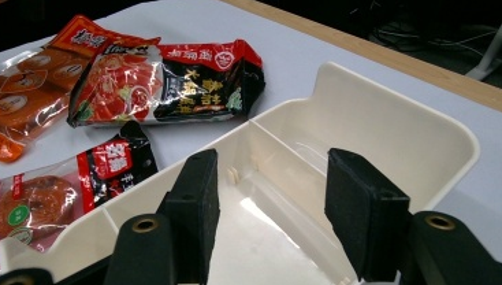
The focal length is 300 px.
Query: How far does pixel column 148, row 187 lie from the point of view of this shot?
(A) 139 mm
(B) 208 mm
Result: B
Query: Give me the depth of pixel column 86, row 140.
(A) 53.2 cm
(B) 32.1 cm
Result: B
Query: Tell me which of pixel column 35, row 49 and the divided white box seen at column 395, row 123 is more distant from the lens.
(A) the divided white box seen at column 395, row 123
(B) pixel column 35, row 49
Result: B
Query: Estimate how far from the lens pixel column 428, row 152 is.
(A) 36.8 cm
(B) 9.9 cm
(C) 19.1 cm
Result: C
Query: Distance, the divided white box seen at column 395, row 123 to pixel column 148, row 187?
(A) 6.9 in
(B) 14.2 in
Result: A
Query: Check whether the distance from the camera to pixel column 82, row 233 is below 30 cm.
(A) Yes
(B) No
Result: A
